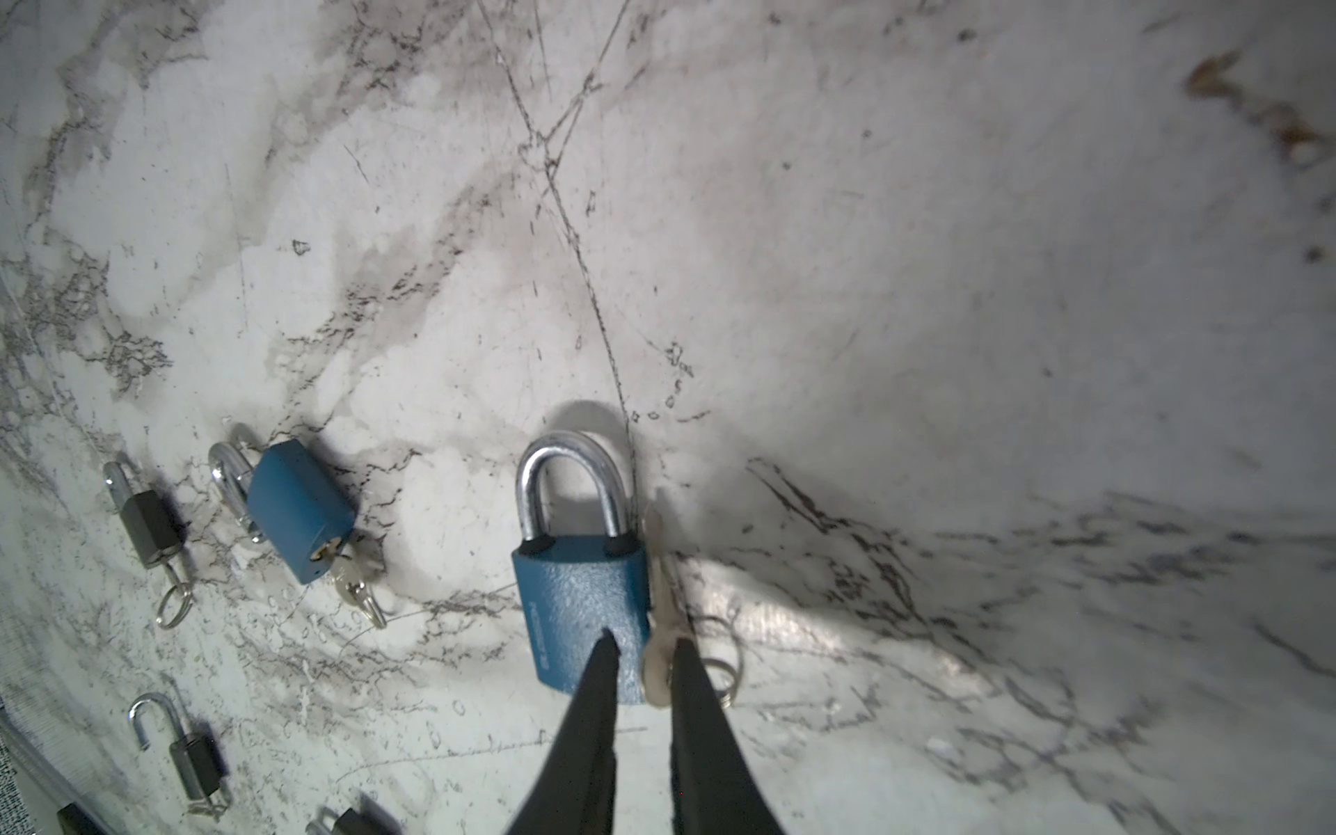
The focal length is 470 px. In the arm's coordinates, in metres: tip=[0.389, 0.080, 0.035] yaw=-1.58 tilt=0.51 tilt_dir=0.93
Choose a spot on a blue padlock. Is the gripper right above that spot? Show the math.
Blue padlock: pixel (581, 607)
Spot straight below the gripper: (672, 619)
Offset right in the picture ~ -0.020 m
Offset up in the picture ~ 0.002 m
Picture right, in the arm's axes = (cos(yaw), sin(yaw)) = (cos(-1.58), sin(-1.58)) = (-0.009, -1.000)
Picture up, in the arm's axes = (-sin(yaw), cos(yaw)) = (1.000, -0.009)
Move = offset right * picture right + offset up * picture up = -0.020 * (-0.009, -1.000) + 0.002 * (1.000, -0.009) = (0.002, 0.020) m
New position = tip + move = (0.389, 0.080) + (0.002, 0.020) = (0.391, 0.100) m
Length of the move = sqrt(0.002**2 + 0.020**2) = 0.02010 m
Lined up (within 0.02 m)? 0.02010 >= 0.02, so no
